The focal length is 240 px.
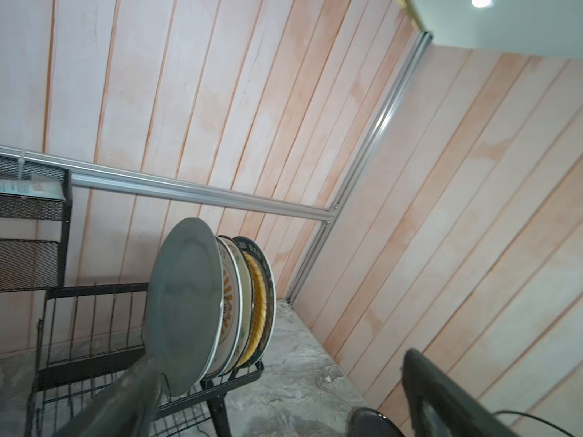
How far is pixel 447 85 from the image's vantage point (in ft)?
2.373

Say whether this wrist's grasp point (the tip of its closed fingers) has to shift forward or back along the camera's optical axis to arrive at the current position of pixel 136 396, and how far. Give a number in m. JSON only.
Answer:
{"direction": "back", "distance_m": 0.018}

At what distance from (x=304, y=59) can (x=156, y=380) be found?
2.133 ft

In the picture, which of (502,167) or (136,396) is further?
(502,167)

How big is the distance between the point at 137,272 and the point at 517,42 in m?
1.022

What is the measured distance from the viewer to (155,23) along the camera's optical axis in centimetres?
39.7

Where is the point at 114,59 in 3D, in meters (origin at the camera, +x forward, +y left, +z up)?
(0.385, 0.282, 0.238)

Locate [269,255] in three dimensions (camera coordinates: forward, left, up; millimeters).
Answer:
(844, 80, -122)

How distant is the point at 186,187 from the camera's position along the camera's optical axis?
50.8 centimetres

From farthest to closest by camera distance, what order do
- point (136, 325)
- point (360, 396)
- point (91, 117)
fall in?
point (360, 396) > point (136, 325) > point (91, 117)

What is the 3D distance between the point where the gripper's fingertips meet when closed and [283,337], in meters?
0.778

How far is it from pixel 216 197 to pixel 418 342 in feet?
2.236

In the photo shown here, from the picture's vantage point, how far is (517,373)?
57.9 centimetres

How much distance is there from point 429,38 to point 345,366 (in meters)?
1.004

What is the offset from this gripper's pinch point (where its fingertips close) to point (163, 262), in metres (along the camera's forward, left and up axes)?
(0.310, 0.211, -0.016)

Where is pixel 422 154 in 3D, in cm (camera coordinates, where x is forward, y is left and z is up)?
(75.1, -38.6, 17.7)

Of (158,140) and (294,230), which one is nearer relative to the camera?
(158,140)

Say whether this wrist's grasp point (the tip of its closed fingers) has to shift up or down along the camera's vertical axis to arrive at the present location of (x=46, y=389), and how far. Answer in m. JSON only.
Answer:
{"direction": "down", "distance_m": 0.221}

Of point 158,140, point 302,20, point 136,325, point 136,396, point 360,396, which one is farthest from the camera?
point 360,396

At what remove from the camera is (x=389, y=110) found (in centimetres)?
80.4

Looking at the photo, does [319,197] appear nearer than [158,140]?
No

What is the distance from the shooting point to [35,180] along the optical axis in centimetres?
32.6

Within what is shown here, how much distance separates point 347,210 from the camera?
89.8cm

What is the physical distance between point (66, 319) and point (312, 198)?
27.72 inches

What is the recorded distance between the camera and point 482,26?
61.1 centimetres

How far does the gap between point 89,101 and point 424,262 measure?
2.762 feet

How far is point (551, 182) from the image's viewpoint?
0.576 meters
